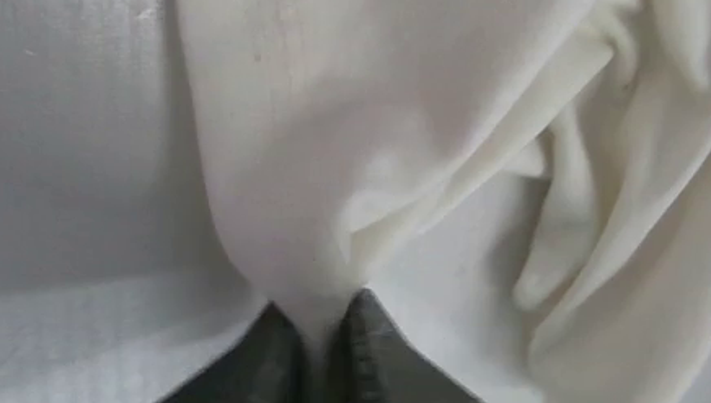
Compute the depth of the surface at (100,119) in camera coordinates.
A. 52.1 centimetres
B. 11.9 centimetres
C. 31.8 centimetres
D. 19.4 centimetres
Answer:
B
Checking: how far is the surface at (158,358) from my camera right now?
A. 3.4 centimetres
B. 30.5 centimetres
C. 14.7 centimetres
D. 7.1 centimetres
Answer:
C
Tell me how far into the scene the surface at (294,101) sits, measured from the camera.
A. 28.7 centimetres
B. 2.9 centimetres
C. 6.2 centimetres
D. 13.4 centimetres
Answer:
D
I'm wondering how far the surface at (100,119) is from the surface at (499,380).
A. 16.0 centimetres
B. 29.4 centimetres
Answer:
A
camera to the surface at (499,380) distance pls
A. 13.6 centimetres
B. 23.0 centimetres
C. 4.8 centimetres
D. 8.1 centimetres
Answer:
B
